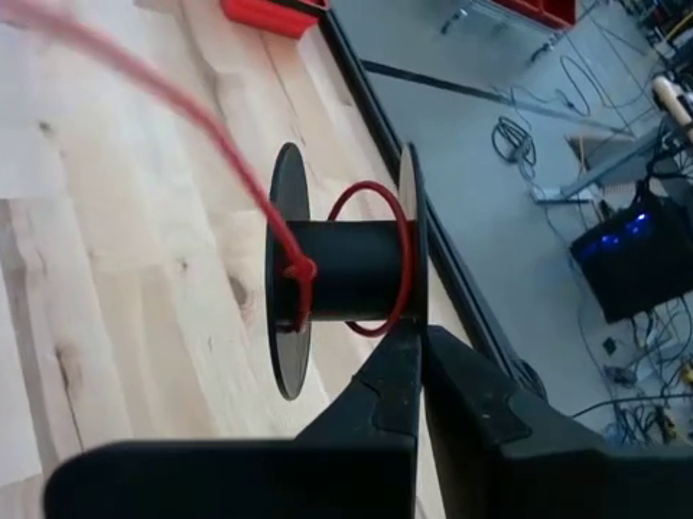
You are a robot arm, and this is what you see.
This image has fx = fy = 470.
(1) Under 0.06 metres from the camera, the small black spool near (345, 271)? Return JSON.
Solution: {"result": false}
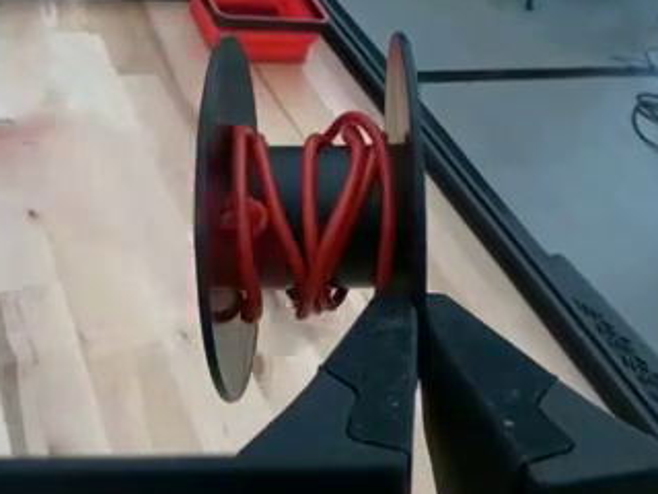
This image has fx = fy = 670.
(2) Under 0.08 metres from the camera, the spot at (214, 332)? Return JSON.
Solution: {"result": false}
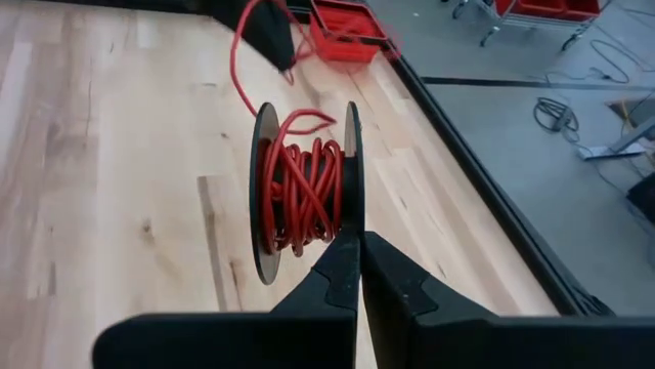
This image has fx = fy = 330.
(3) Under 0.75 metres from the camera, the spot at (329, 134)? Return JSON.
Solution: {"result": true}
